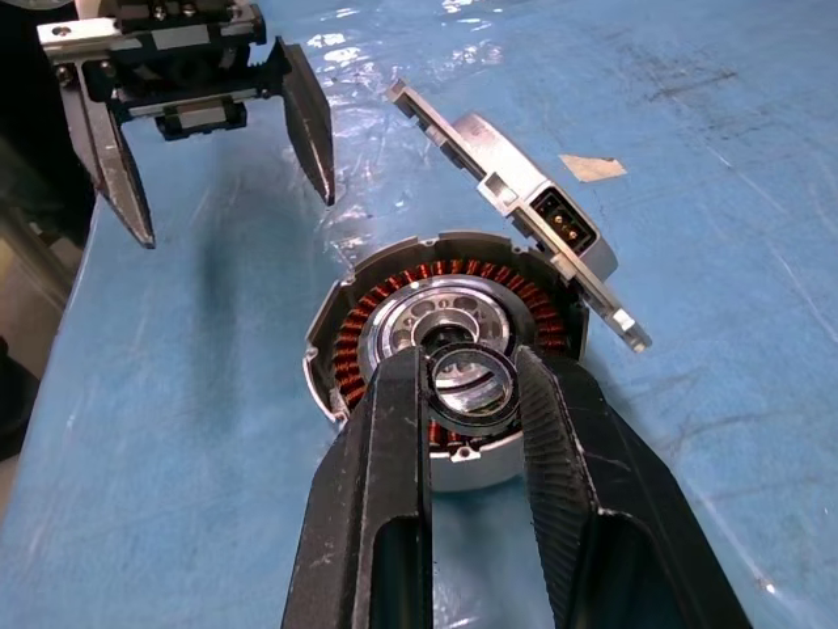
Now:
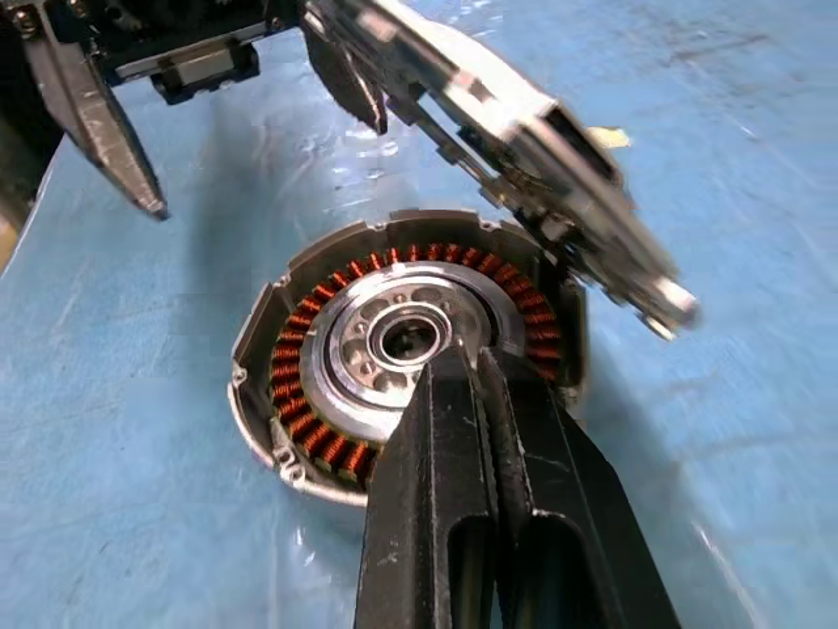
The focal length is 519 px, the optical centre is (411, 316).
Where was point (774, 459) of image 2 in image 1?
[753, 433]
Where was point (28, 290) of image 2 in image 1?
[101, 313]
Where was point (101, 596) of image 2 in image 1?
[215, 564]
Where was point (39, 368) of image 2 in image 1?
[125, 381]
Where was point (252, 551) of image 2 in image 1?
hidden
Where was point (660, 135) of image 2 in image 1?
[650, 164]
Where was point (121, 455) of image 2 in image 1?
[212, 451]
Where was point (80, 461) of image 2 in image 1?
[177, 458]
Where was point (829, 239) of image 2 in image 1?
[793, 253]
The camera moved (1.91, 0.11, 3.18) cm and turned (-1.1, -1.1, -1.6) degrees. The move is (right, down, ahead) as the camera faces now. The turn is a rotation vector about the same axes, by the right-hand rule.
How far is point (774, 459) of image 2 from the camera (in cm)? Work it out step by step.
In image 1: (753, 433)
Lens distortion: small
With the camera's turn undone = (753, 433) rotated by (1.1, 1.1, 1.6) degrees = (763, 434)
Shift in y = 434 - 459 = -25 px
Pixels from centre = 434 - 316 = 118 px
Depth = (focal length * move down - pixels from centre * move ahead) / shift = (519 * 0.11 - 118 * 3.18) / (-25) = (57.09 - 375.24) / (-25) = -318.15 / (-25) = 12.7 cm
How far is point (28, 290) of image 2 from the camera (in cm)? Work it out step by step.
In image 1: (101, 313)
Lens distortion: small
With the camera's turn undone = (101, 313) rotated by (1.1, 1.1, 1.6) degrees = (115, 295)
Shift in x = 115 - 28 = 87 px
Pixels from centre = 115 - 411 = -296 px
Depth = (focal length * move right - pixels from centre * move ahead) / shift = (519 * 1.91 - (-296) * 3.18) / 87 = (991.29 - (-941.28)) / 87 = 1932.57 / 87 = 22.2 cm
